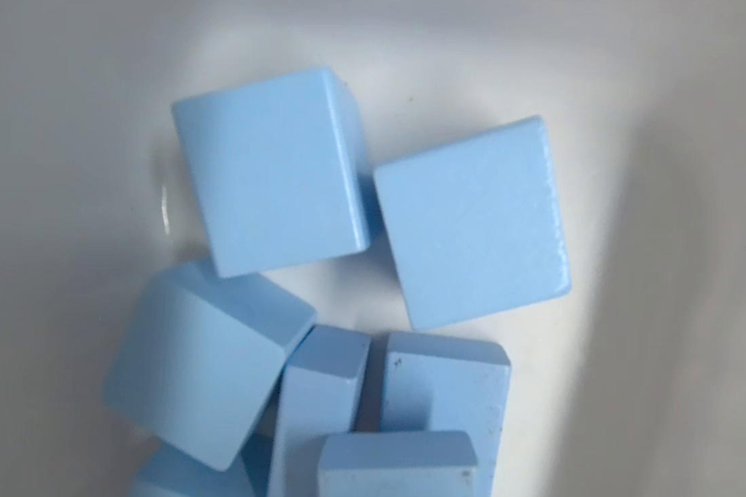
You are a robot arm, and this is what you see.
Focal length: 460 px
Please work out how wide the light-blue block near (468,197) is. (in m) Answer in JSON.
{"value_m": 0.030}
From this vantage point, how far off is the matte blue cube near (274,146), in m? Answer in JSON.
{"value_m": 0.079}
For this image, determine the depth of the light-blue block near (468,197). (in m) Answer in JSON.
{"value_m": 0.079}
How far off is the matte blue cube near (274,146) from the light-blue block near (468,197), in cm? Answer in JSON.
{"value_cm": 3.5}
